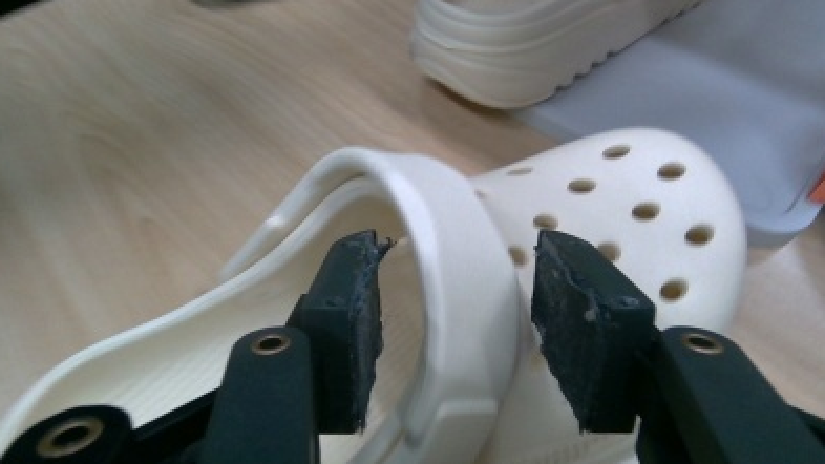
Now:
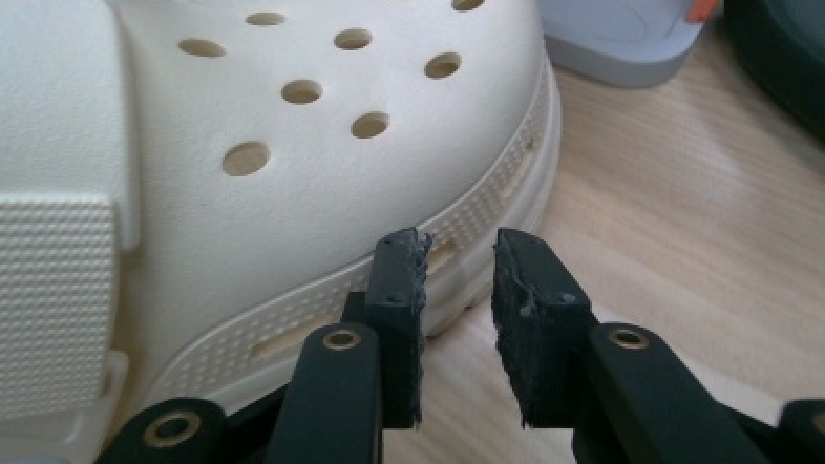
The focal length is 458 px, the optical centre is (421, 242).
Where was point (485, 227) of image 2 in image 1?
hidden
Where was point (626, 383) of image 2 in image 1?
on the gripper
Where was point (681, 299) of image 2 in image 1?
hidden
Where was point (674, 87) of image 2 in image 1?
[789, 251]
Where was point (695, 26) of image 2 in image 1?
[815, 206]
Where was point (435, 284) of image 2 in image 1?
hidden
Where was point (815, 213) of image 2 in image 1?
out of view
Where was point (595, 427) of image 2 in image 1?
on the gripper
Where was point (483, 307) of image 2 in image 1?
hidden
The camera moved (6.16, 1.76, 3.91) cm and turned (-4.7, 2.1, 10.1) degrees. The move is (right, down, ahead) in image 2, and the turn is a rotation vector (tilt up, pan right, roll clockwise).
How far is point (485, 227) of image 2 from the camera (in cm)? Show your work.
In image 1: hidden, so can't triangulate
Estimated depth ≈ 12.3 cm
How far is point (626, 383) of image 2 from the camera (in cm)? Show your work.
In image 1: it moves with the camera, so can't triangulate
Estimated depth ≈ 6.0 cm
